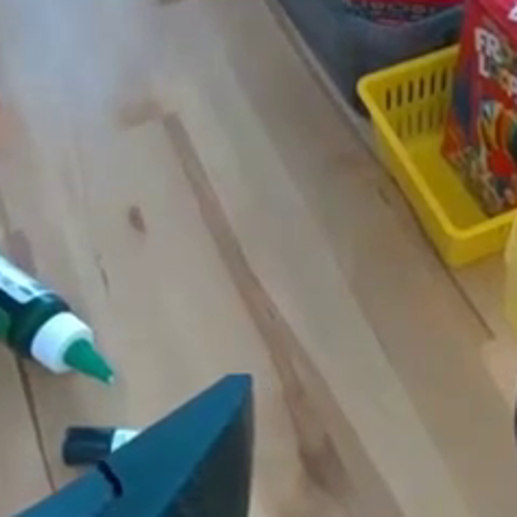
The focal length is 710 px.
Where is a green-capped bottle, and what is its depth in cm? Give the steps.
Pixel: (1, 297)
Endpoints: (0, 341), (40, 284)
Size in pixels = √((40 − 0)² + (341 − 284)²) = 70 px
Actual size ≈ 3.3 cm
Depth = focal length × actual size / size in pixels = 710 × 3.3 / 70 = 33.5 cm
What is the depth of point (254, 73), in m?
0.463
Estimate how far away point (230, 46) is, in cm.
47.4
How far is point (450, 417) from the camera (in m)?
0.351
